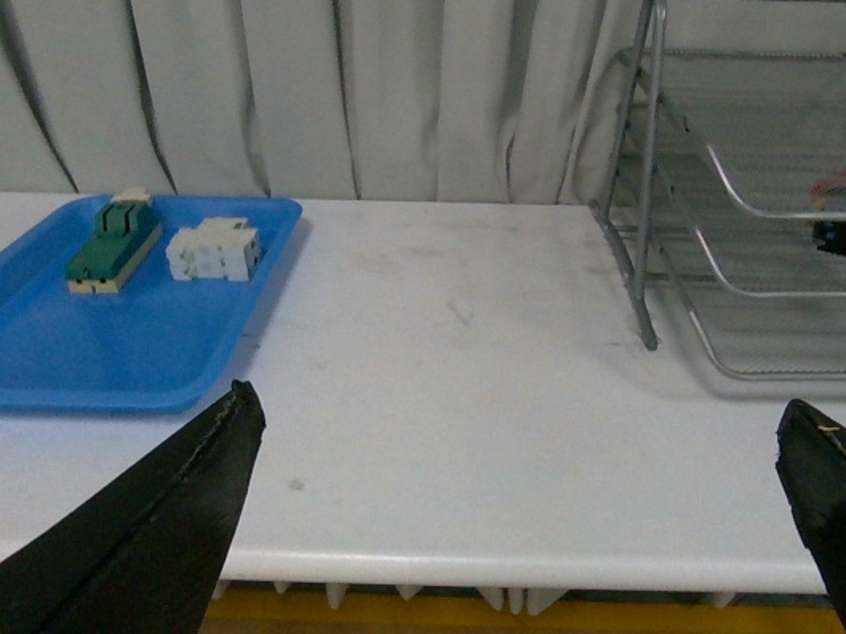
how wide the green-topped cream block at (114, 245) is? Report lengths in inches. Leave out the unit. 2.3
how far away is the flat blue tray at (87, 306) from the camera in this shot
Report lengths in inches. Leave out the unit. 22.6
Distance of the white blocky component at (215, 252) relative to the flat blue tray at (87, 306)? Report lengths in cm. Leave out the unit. 12.3
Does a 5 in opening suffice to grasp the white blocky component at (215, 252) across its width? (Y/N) Y
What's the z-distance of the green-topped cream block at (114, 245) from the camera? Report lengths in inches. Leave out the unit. 23.6
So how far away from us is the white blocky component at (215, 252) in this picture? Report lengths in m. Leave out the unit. 0.585
